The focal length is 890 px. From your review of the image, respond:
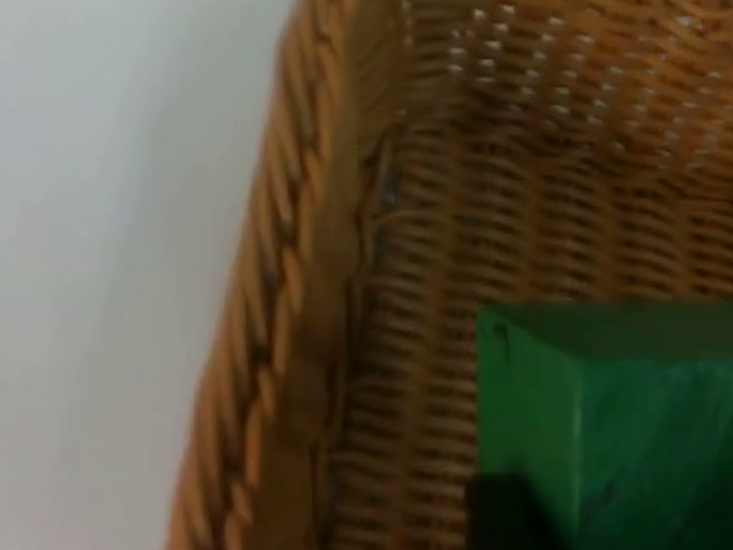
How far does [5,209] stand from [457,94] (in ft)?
0.405

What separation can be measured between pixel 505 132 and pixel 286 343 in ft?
0.379

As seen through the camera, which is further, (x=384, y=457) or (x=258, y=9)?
(x=258, y=9)

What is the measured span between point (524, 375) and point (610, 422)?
22 mm

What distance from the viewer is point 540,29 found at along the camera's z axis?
23.3 centimetres

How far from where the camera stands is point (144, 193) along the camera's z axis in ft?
0.792

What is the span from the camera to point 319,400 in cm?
20.9

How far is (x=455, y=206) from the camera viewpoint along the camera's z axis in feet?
0.814

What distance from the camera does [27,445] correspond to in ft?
0.701

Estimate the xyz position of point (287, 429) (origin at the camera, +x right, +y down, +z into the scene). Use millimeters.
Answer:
(-16, 31, 178)

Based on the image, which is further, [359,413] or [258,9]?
[258,9]

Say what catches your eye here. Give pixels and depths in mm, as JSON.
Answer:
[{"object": "basket", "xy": [272, 318], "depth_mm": 171}, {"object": "white table", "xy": [53, 214], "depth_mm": 234}, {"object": "green cube", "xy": [666, 464], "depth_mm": 94}]

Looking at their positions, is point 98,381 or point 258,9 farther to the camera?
point 258,9

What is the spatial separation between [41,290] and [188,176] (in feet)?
0.160

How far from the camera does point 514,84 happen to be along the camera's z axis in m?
0.246

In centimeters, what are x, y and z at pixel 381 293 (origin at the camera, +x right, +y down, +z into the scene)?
(0.4, 0.5, 23.5)

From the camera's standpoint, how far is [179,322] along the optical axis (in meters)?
0.232

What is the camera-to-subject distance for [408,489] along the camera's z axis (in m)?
0.219
